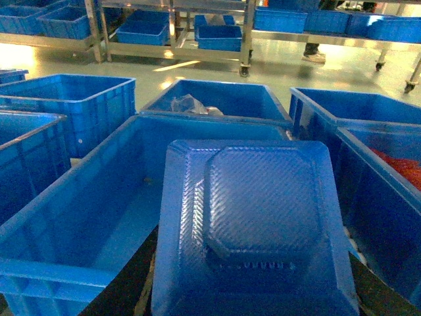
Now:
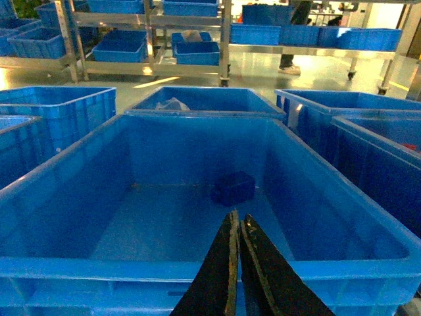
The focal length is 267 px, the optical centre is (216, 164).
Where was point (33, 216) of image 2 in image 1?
[58, 219]
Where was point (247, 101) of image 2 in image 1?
[260, 99]
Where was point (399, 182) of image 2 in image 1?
[385, 203]
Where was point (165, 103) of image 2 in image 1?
[181, 98]
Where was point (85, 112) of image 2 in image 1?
[105, 105]
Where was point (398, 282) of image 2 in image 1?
hidden
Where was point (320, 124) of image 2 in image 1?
[326, 132]
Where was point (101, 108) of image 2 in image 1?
[121, 99]
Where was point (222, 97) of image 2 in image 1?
[237, 93]
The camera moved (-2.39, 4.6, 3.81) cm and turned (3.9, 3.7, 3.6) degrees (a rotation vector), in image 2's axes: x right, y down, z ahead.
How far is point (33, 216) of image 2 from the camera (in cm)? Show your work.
In image 1: (58, 219)
Lens distortion: small
Corrected for the turn = (58, 219) rotated by (-3.9, -3.7, -3.6) degrees = (35, 252)
Disparity in y = 252 − 216 = 36 px
Pixels from centre = 252 − 164 = 88 px
Depth = (focal length × move down − pixels from centre × move ahead) / disparity = (267 × 4.6 − 88 × 3.81) / 36 = (1228.2 − 335.28) / 36 = 892.92 / 36 = 24.8 cm
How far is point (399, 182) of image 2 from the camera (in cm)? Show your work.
In image 1: (385, 203)
Lens distortion: small
Corrected for the turn = (385, 203) rotated by (-3.9, -3.7, -3.6) degrees = (366, 210)
Disparity in x = 366 − 399 = -33 px
Pixels from centre = 366 − 216 = 150 px
Depth = (focal length × move right − pixels from centre × move ahead) / disparity = (267 × (-2.39) − 150 × 3.81) / (-33) = (-638.13 − 571.5) / (-33) = -1209.63 / (-33) = 36.7 cm
